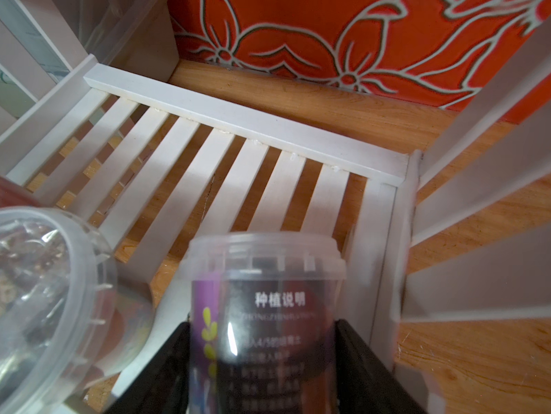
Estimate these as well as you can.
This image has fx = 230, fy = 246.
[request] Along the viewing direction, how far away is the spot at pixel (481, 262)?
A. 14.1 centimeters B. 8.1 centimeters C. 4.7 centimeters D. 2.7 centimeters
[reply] B
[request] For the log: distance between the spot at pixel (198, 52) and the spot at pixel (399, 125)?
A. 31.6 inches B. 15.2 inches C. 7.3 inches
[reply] B
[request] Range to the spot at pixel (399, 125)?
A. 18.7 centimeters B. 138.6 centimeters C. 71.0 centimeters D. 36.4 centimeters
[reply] D
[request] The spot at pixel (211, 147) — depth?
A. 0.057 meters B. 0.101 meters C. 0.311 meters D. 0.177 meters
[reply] D
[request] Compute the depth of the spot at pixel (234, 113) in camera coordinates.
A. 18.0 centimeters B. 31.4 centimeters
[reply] A
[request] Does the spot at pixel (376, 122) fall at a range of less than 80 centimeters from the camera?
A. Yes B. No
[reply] A
